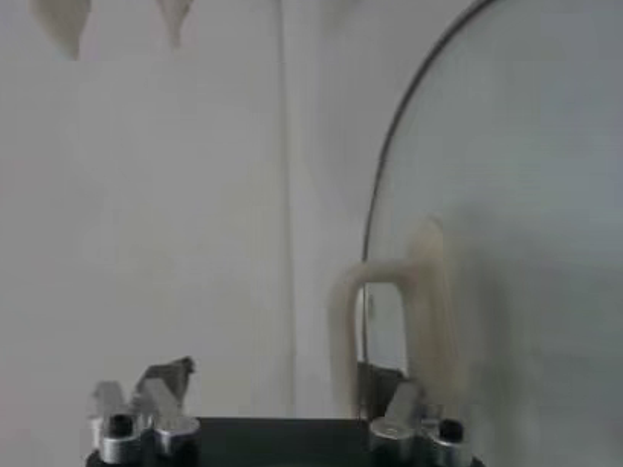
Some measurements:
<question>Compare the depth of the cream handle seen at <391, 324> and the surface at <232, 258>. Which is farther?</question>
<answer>the surface at <232, 258></answer>
